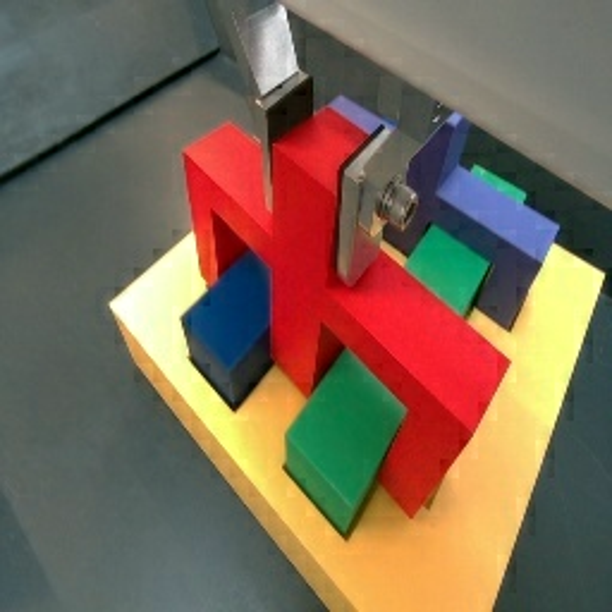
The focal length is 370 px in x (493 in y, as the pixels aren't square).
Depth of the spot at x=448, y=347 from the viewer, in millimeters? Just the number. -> 130
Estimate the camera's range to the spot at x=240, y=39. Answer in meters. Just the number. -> 0.115
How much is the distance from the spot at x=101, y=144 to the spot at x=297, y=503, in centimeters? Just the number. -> 36.6
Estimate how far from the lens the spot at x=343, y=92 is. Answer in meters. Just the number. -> 0.410
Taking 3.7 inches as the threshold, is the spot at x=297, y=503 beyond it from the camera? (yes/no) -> Yes
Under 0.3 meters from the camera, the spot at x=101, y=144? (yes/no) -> No
